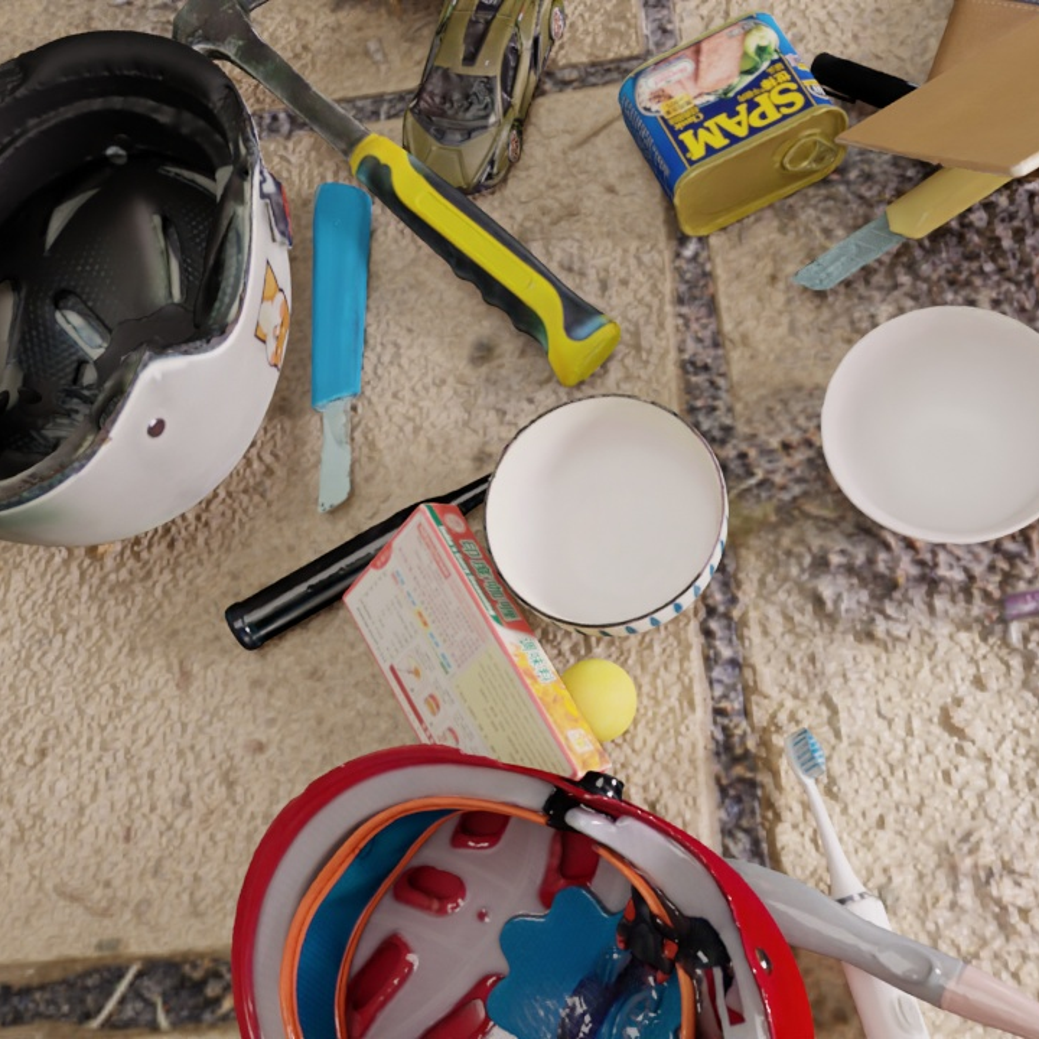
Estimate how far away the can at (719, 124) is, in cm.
71.8
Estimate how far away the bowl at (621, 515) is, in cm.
64.7
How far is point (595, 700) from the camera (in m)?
0.613
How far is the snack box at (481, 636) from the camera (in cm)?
63.6
